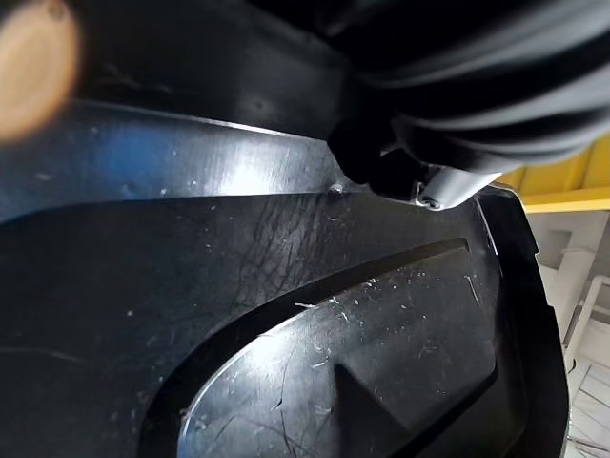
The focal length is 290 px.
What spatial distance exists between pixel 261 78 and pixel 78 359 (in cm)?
7.8

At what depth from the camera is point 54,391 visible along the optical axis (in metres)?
0.06

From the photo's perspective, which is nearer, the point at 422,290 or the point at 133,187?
the point at 133,187

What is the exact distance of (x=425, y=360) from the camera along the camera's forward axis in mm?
137

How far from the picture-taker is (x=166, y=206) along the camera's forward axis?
77mm

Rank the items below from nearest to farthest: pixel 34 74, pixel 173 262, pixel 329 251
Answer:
pixel 34 74
pixel 173 262
pixel 329 251

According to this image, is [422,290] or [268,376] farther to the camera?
[422,290]

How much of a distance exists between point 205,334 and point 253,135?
0.06 metres

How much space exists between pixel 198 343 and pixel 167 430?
21 mm

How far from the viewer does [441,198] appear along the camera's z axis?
86mm

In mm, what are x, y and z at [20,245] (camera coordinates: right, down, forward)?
(-63, 2, 61)

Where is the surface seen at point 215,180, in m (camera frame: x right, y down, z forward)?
(-0.028, -0.016, 0.082)

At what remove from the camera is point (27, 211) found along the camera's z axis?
6.2 cm

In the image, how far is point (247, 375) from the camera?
0.274 ft

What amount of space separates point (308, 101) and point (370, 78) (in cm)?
2.4

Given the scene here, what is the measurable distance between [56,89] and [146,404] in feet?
0.25

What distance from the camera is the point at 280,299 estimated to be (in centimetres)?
9.4

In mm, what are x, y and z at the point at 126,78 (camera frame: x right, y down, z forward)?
(-42, -35, 64)

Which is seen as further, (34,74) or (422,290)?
(422,290)

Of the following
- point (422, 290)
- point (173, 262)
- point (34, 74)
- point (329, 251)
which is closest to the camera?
point (34, 74)

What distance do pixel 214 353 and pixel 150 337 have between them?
0.69 inches

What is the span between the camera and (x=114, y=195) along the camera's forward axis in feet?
0.23

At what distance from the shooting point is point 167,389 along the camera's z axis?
0.07 metres
